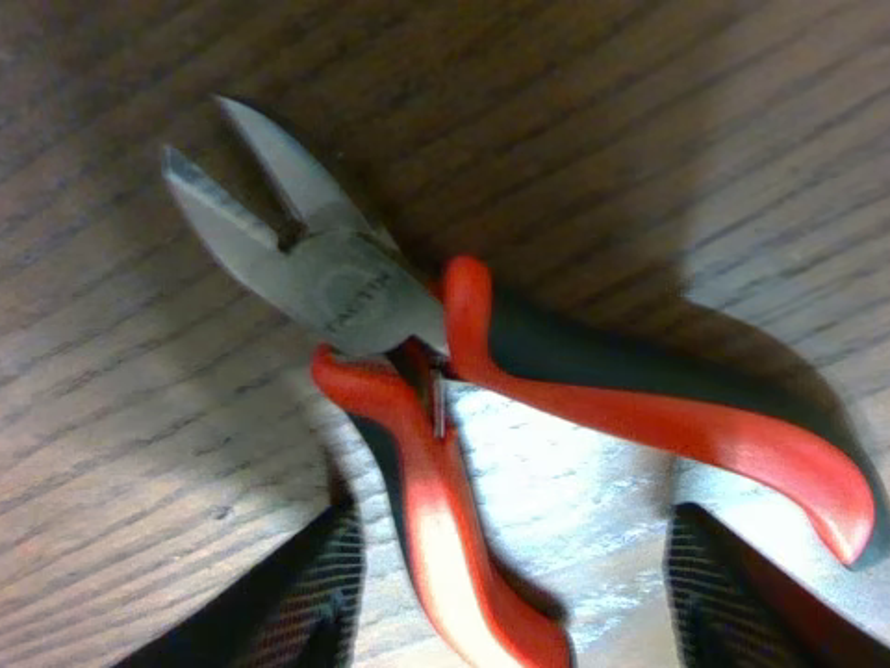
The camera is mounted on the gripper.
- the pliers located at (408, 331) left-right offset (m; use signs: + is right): -0.011
